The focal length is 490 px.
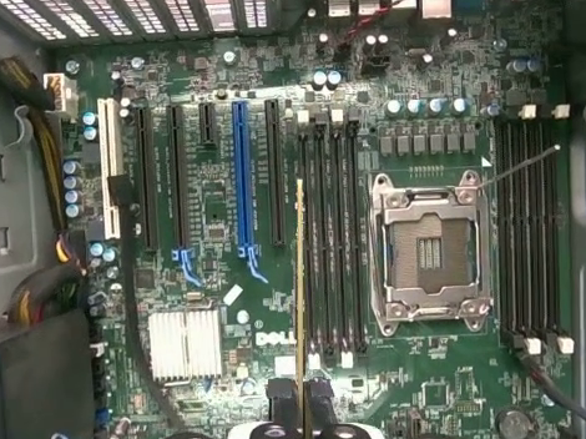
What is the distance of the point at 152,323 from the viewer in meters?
0.304

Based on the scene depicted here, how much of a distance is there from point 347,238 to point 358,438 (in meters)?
0.211

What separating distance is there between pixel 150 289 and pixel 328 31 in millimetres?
200

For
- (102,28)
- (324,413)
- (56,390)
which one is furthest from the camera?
(102,28)

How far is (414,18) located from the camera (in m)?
0.300

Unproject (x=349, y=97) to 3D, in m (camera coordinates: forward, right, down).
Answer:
(0.316, 0.036, -0.077)

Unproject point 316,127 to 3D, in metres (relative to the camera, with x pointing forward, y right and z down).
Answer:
(0.303, 0.014, -0.056)

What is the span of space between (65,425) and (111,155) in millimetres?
156

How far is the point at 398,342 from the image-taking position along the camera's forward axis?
31.8cm

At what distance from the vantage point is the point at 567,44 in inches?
12.44

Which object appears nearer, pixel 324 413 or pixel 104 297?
pixel 324 413

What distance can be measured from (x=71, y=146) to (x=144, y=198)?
0.060 meters

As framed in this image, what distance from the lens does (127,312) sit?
0.302 metres

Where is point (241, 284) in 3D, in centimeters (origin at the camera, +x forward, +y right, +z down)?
(31.4, -3.3, 4.2)

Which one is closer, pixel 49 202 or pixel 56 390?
pixel 56 390

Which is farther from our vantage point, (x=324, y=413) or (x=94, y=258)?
(x=94, y=258)

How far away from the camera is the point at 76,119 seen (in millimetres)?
309

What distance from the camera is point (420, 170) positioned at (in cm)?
31.7

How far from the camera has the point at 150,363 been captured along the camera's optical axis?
0.310 meters

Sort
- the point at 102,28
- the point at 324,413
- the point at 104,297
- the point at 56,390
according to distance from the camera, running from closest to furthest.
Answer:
the point at 324,413, the point at 56,390, the point at 102,28, the point at 104,297

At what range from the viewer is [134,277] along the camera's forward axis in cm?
31.1

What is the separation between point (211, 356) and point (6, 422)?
0.129m

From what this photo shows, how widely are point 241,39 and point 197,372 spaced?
0.213 meters
